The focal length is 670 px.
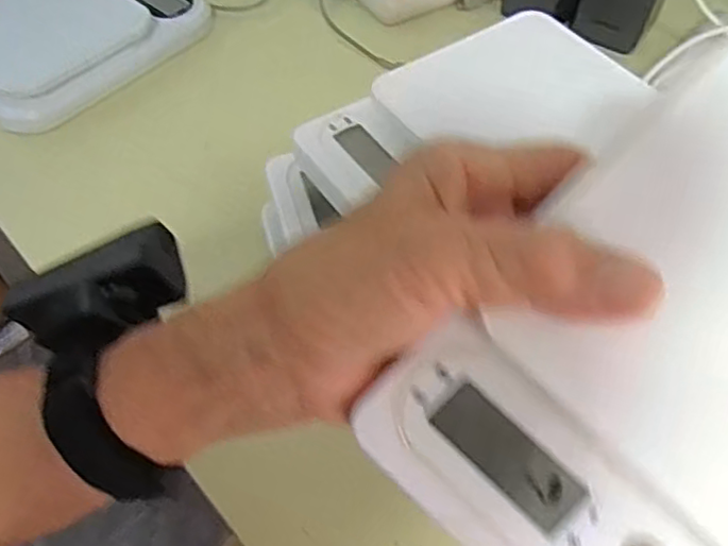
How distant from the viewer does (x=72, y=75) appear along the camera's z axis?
0.502m

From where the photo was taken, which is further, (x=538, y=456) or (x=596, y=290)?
(x=538, y=456)

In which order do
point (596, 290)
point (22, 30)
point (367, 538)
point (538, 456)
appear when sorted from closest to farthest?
point (596, 290)
point (538, 456)
point (367, 538)
point (22, 30)

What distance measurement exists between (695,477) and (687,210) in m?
0.070

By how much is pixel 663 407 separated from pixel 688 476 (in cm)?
1.8

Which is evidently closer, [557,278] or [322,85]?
[557,278]

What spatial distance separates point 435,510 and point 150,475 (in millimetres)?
123

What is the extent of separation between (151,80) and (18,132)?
0.110 meters

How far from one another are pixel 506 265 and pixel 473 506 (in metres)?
0.071

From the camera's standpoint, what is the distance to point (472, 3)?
1.934 ft

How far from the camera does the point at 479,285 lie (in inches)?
7.14

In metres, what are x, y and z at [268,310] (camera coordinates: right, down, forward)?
(-0.028, 0.011, 0.190)

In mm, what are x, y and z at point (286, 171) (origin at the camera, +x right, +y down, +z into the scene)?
(-46, -60, 395)

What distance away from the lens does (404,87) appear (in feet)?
1.212

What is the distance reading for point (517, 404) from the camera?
0.202 m

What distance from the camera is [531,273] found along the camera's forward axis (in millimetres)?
178

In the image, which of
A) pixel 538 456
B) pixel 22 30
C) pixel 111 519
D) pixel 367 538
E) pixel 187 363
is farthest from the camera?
pixel 111 519

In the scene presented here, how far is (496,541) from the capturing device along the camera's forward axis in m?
0.193

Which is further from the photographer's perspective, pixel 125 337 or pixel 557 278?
pixel 125 337

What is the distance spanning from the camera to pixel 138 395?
22.7 centimetres

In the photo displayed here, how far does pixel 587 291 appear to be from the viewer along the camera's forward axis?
0.176m

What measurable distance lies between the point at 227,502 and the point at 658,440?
8.62 inches

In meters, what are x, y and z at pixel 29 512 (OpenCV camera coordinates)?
(-0.143, 0.103, 0.275)
